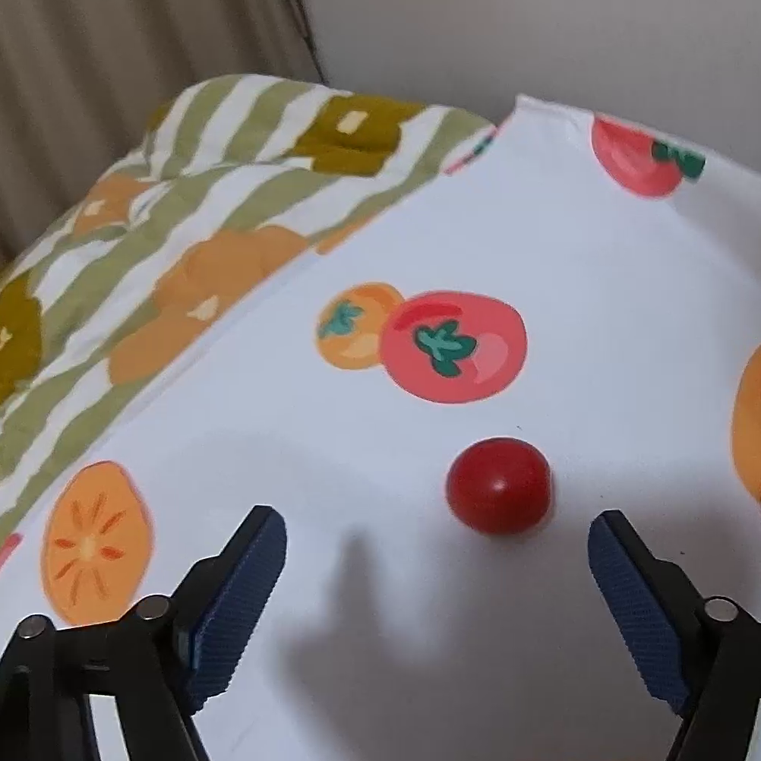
Moving the small red tomato at pixel (500, 486) away from the photo's centre by pushing: which side is the pusher on, left or right?
left
Would a small pan to the left move the small red tomato at pixel (500, 486) closer to the edge of the picture?
yes
